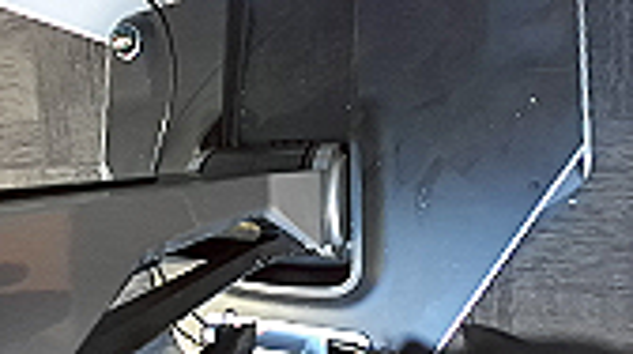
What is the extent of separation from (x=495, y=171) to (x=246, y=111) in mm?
333

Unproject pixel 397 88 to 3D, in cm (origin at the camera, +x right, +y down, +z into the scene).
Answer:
(10.6, -10.8, 38.9)

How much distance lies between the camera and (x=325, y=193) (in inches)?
12.80

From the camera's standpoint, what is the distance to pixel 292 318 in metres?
0.420

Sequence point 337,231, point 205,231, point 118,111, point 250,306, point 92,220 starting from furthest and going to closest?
point 118,111 > point 250,306 > point 337,231 > point 205,231 > point 92,220

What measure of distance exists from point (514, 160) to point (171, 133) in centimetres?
45.3

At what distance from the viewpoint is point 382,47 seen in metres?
0.398

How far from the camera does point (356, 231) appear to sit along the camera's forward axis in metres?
0.370

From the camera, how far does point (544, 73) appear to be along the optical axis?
339mm

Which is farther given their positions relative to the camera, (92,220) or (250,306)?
(250,306)

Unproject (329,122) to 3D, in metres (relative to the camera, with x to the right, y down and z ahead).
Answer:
(0.029, -0.077, 0.441)

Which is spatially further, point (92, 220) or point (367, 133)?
point (367, 133)

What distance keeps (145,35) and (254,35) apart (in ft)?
0.586

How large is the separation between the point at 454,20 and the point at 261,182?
0.299 metres

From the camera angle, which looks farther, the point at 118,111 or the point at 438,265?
the point at 118,111

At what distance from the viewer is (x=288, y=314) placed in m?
0.421

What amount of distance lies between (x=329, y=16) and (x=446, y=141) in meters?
0.244

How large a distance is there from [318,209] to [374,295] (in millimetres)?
150

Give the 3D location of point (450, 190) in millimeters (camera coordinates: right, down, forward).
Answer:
(158, 11, 365)

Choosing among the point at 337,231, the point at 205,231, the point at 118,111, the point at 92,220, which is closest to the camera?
the point at 92,220

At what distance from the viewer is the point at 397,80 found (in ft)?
1.279

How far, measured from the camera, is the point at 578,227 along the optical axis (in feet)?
1.858

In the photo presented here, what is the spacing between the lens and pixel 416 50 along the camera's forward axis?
1.259 ft
